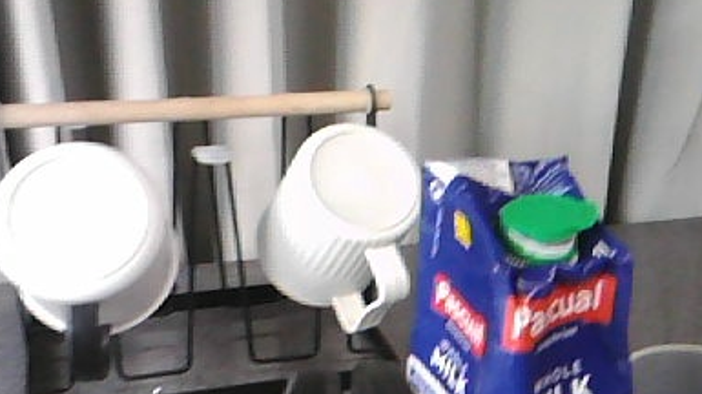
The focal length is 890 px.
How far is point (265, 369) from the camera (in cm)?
56.8
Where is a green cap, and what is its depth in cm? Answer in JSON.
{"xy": [542, 225], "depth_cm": 32.1}
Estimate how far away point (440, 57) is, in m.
0.71
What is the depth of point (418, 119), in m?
0.71
